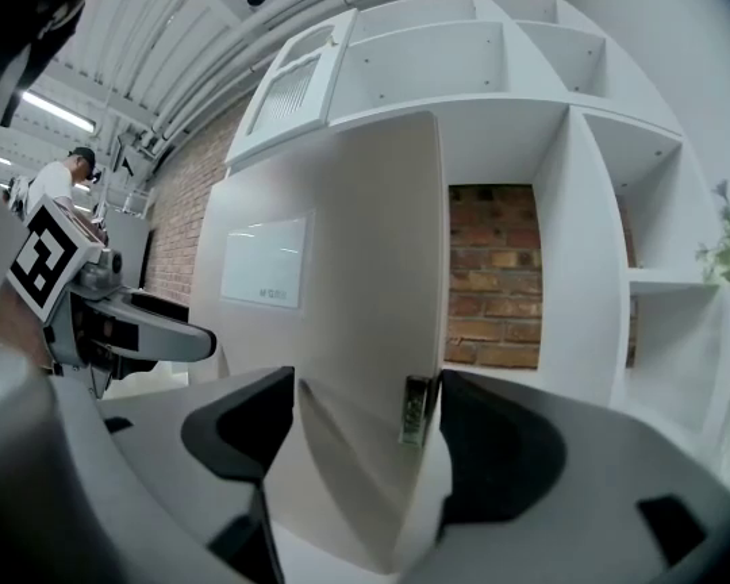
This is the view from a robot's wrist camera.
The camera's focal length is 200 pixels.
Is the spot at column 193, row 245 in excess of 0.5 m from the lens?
Yes
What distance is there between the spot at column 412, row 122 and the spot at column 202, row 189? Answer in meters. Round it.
1.60
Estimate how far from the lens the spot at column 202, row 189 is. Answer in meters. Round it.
1.06
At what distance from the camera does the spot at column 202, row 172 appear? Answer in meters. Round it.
1.10
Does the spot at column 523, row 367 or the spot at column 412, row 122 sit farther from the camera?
spot at column 523, row 367
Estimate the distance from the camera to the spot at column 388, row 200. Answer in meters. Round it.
0.09
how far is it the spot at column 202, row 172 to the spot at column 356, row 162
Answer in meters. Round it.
1.75
